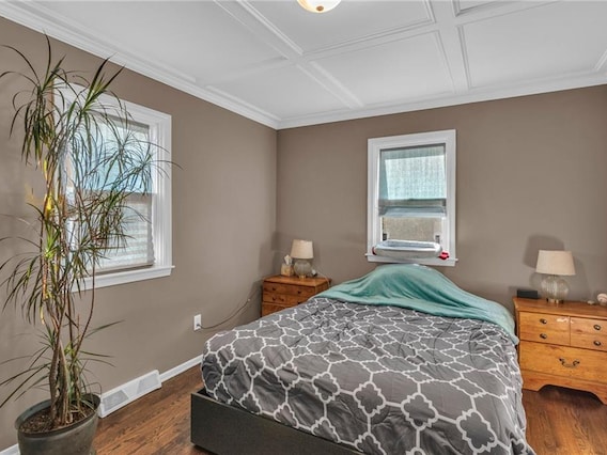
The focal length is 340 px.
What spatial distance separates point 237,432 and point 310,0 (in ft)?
7.40

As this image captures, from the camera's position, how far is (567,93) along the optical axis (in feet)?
10.0

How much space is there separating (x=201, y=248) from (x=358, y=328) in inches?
68.1

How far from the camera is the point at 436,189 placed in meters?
3.59

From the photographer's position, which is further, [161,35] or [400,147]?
[400,147]

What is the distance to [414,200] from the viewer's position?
3.70m

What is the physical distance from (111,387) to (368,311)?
2027 millimetres

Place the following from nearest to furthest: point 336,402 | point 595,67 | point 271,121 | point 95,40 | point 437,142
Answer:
1. point 336,402
2. point 95,40
3. point 595,67
4. point 437,142
5. point 271,121

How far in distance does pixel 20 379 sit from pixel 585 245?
428 centimetres

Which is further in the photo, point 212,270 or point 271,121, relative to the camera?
point 271,121

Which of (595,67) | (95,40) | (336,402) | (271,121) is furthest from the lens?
(271,121)

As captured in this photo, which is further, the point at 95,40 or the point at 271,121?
the point at 271,121

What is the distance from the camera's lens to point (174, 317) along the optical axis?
3041mm

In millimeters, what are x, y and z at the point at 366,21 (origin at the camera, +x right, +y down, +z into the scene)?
(390, -1288, 2167)

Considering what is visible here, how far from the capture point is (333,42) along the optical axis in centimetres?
242

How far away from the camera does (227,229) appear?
3632 millimetres

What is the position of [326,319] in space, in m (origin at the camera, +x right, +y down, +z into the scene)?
(0.17, 0.69, 2.56)

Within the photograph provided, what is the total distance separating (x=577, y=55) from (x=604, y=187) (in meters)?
1.13

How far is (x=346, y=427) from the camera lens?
164 centimetres

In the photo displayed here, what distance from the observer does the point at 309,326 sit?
239cm

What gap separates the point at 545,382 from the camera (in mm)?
2759

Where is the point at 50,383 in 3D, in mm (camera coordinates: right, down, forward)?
(-1308, 810, 1764)

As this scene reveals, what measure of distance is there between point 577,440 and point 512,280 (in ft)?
4.51
